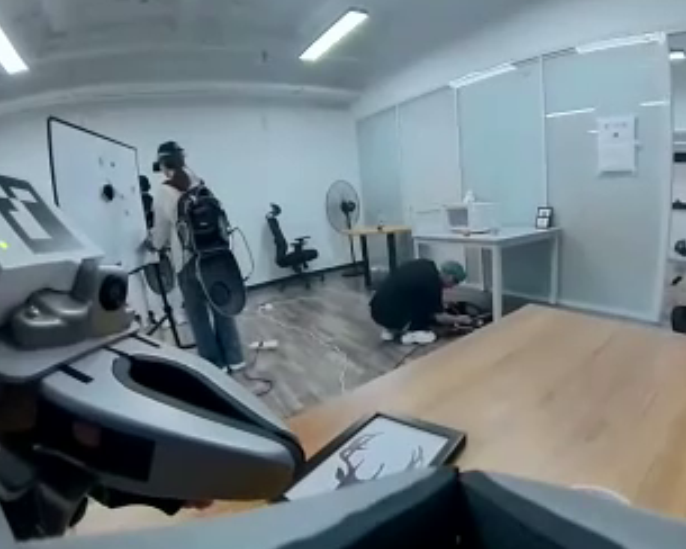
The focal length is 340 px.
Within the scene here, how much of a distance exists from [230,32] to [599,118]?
14.037 ft

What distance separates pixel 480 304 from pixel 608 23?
2848 millimetres

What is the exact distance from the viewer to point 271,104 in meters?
5.09

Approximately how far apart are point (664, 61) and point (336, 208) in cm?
466.5

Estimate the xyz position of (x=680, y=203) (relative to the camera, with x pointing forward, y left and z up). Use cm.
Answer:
(337.3, -482.1, 120.6)

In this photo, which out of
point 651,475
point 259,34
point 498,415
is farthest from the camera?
point 259,34

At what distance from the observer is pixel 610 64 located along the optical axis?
197.5 centimetres

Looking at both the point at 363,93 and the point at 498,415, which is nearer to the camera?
the point at 498,415

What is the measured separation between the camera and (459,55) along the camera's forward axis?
3.35 metres

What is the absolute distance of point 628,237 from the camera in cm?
212.0

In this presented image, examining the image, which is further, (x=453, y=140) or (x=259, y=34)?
(x=259, y=34)

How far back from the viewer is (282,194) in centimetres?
532.0

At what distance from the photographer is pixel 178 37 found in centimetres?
381.1

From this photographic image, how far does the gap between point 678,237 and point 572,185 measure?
3079 mm

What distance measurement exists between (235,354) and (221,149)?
338.3 centimetres

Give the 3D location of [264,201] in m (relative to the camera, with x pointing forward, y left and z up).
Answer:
(5.234, 1.187, 1.078)

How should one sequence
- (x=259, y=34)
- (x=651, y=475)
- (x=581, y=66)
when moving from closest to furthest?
(x=651, y=475)
(x=581, y=66)
(x=259, y=34)

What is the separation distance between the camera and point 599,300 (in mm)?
2416

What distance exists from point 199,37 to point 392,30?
7.845ft

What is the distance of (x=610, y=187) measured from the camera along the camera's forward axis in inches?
86.30

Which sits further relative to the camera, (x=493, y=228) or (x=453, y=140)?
(x=453, y=140)

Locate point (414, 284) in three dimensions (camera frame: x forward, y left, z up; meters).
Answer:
(2.656, -0.559, -0.077)

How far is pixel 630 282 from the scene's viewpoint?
214.8cm
